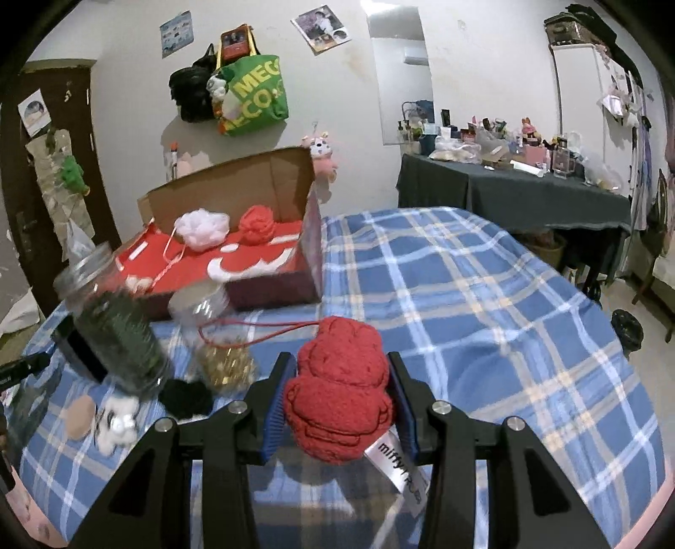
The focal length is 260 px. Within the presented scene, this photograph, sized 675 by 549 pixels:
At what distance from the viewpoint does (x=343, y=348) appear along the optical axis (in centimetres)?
9.9

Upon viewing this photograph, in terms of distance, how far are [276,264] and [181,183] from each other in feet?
0.963

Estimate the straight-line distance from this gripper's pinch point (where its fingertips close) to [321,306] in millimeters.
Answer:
117

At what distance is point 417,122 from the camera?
1.048 m

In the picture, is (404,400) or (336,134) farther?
(336,134)

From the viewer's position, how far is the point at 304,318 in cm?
23.3

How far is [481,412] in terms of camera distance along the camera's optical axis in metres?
0.131

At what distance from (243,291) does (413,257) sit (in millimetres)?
195

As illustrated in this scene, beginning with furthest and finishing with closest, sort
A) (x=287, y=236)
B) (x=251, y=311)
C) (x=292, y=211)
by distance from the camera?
(x=292, y=211)
(x=287, y=236)
(x=251, y=311)

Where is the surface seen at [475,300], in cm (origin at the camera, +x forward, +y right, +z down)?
(22.6, 13.3, 0.7)

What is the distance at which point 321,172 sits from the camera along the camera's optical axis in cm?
113.3

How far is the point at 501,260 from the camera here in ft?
0.876

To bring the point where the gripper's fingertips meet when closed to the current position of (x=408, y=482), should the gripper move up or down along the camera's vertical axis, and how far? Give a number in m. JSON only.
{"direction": "down", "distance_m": 0.029}

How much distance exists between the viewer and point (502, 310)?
0.683 ft

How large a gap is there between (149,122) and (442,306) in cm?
165.5

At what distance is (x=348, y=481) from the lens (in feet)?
0.365

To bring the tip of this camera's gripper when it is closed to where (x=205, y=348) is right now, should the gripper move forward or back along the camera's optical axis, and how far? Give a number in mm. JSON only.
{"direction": "forward", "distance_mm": 21}

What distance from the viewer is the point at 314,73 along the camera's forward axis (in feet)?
2.997

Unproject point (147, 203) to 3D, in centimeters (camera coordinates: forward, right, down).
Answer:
(40.4, -39.5, -18.6)

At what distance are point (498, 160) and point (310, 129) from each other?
0.869m

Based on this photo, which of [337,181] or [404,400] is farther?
[337,181]

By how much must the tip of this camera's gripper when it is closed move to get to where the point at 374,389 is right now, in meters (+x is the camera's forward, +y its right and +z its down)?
(-0.041, 0.012, -0.002)

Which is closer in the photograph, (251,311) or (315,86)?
(251,311)

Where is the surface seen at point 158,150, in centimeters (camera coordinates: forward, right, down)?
(102.1, -100.6, -79.9)

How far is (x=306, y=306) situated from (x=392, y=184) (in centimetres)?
121.8

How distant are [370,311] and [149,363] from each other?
198mm

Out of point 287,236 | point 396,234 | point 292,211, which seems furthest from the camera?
point 292,211
